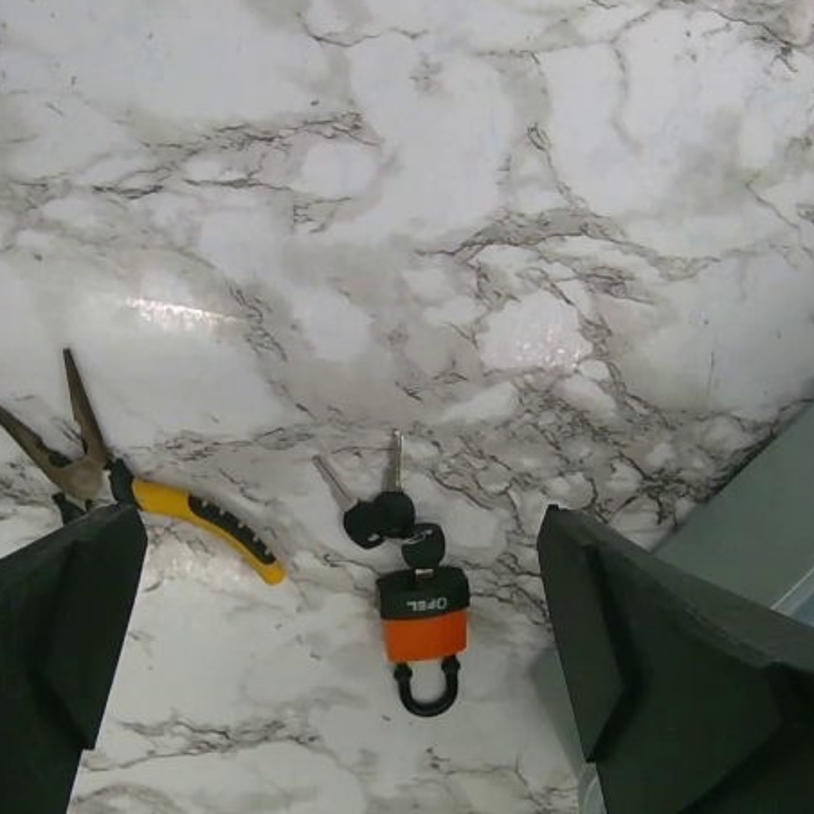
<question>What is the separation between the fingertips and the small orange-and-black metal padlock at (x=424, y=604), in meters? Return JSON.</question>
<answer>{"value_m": 0.213}</answer>
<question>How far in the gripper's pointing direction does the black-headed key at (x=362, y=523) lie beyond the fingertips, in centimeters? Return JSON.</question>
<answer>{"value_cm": 11.3}</answer>
